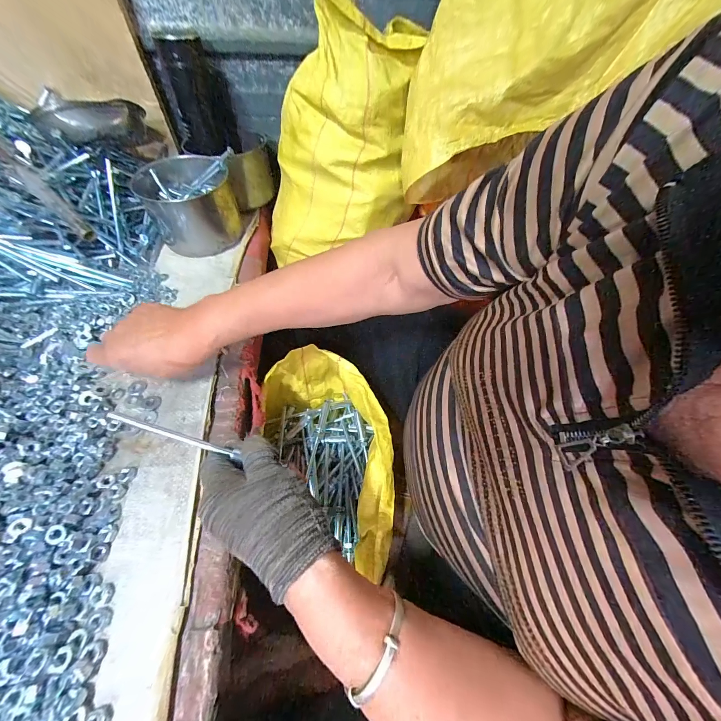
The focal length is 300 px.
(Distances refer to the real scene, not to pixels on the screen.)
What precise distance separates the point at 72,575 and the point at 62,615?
2.4cm

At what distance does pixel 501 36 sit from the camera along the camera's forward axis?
11.74 inches

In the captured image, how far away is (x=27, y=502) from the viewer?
25.8 centimetres

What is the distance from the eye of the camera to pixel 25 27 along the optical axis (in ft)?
1.233

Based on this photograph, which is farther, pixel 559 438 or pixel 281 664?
pixel 281 664

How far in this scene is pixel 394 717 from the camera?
0.172m

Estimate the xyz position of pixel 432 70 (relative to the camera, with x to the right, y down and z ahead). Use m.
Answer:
(0.077, -0.310, 0.325)

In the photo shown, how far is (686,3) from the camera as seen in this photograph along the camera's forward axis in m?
0.248

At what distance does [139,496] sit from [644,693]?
1.182ft

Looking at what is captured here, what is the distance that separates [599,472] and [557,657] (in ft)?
0.351

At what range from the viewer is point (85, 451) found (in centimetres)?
29.3

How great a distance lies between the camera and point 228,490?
0.214m

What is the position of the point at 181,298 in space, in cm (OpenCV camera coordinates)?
(-25.3, -8.8, 43.2)

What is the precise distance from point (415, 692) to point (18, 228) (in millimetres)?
613

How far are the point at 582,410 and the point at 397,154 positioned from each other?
1.401 ft

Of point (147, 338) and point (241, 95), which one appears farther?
point (241, 95)

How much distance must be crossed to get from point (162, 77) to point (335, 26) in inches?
10.55

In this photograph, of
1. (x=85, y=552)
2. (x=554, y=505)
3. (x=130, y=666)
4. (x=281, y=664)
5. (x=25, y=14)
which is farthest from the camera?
(x=25, y=14)

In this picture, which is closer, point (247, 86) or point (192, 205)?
point (192, 205)

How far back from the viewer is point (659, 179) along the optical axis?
0.146 meters

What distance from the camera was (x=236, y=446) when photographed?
0.266m

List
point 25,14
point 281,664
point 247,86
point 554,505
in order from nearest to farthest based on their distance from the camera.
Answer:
point 554,505 → point 281,664 → point 25,14 → point 247,86

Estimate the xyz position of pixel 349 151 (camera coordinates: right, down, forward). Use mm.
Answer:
(-15, -292, 425)
